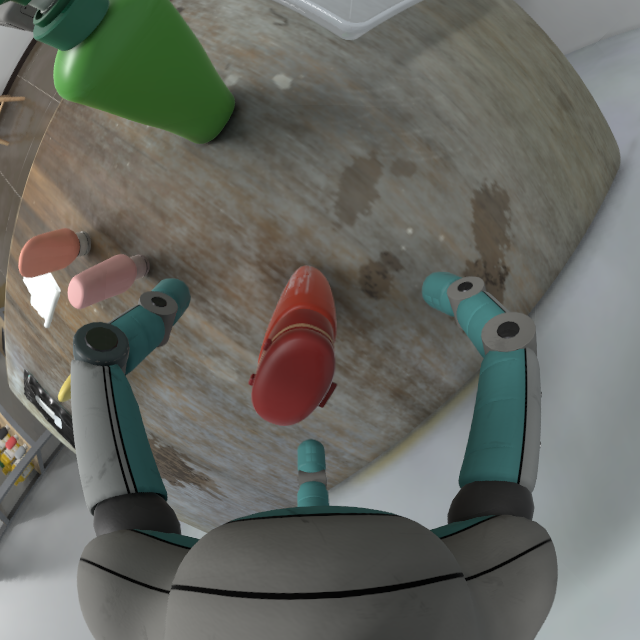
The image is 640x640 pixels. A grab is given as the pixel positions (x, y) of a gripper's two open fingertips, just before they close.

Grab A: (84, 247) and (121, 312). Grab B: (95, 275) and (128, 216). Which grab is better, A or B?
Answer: A

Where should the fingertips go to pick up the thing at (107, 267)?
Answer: [[84, 267], [115, 297]]

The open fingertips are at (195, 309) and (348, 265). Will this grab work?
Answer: No

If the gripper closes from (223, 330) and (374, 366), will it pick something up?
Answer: Yes

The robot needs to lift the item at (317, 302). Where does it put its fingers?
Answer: [[245, 339], [352, 365]]

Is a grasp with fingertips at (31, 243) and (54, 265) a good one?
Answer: Yes

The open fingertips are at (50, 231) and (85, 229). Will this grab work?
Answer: No

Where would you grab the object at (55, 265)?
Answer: [[38, 290], [49, 217]]

